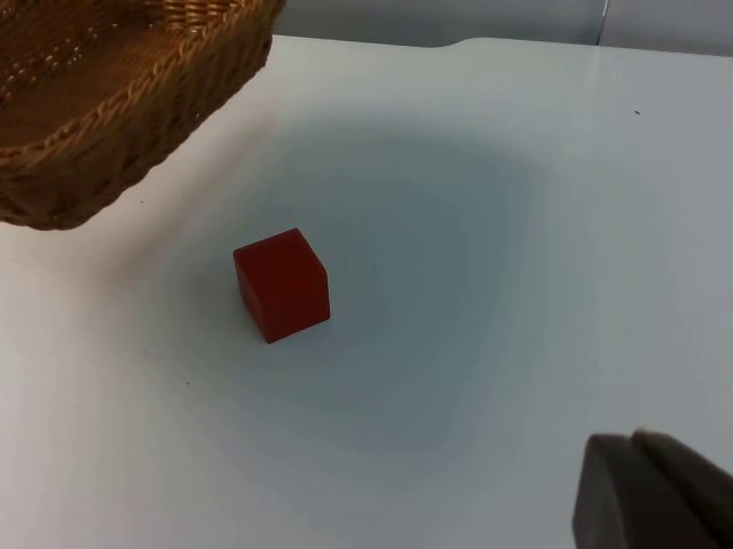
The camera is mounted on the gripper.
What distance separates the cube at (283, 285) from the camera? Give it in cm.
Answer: The camera is 45.5 cm from the cube at (283, 285).
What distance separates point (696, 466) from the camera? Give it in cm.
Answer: The camera is 10.5 cm from point (696, 466).
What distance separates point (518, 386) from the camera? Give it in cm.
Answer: The camera is 46.7 cm from point (518, 386).
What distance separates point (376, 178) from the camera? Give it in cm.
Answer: The camera is 61.1 cm from point (376, 178).
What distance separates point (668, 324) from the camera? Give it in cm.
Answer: The camera is 50.4 cm from point (668, 324).
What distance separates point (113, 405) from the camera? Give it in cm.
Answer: The camera is 45.6 cm from point (113, 405).
